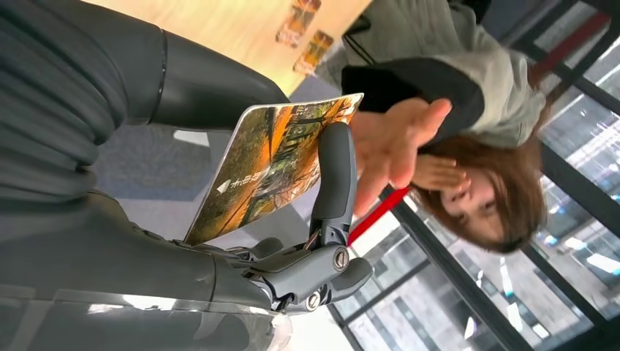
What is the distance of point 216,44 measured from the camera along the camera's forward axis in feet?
1.708

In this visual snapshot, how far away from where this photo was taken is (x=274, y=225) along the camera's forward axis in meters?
1.546
